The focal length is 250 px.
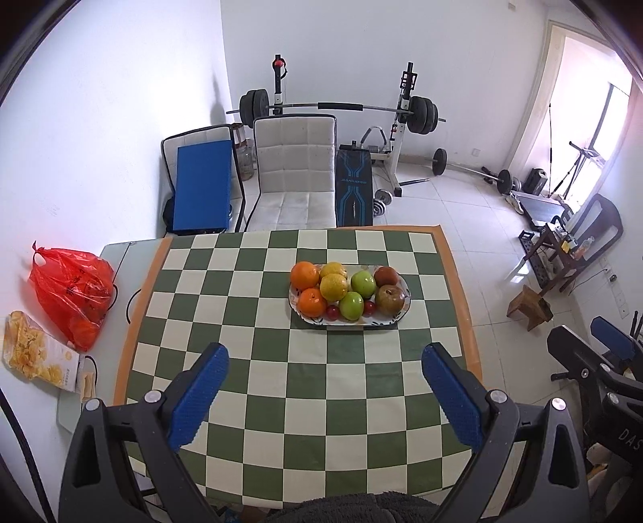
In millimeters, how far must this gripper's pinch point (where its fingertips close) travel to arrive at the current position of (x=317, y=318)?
385

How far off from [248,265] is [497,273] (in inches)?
67.27

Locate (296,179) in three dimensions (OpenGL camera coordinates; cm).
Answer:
(-13.6, 47.5, -117.8)

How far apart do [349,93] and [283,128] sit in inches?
45.77

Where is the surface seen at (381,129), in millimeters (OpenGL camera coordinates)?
(504, 1256, -1848)

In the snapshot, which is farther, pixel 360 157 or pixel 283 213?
pixel 360 157

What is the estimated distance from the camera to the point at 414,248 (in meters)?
0.644

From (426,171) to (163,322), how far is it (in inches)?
97.89

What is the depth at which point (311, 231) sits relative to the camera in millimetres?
671

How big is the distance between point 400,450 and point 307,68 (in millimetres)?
2301

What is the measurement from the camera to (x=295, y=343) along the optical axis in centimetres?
49.4

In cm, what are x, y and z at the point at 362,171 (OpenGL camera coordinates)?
(29.6, 77.0, -174.8)

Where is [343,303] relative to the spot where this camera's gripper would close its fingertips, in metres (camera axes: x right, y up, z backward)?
(0.041, -0.025, -0.363)

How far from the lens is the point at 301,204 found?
3.867 feet

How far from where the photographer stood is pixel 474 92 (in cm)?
150.2

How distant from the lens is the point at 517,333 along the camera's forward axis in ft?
3.976

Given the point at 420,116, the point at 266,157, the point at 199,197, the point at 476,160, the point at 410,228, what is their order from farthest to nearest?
1. the point at 476,160
2. the point at 420,116
3. the point at 266,157
4. the point at 199,197
5. the point at 410,228

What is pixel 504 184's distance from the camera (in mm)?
1987

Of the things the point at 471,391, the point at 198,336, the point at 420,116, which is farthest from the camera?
the point at 420,116

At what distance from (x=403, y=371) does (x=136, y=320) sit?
659 mm

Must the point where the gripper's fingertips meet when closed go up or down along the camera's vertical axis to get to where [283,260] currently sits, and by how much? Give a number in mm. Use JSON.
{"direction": "up", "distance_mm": 68}

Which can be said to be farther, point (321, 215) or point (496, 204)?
point (496, 204)

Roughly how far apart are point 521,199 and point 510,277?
120.2cm

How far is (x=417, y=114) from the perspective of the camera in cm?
146.6

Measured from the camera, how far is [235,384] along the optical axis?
1.435ft

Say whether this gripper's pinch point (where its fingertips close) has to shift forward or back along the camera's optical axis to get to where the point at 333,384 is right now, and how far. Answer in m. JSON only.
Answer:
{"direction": "forward", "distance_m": 0.316}

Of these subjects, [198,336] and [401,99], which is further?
[401,99]
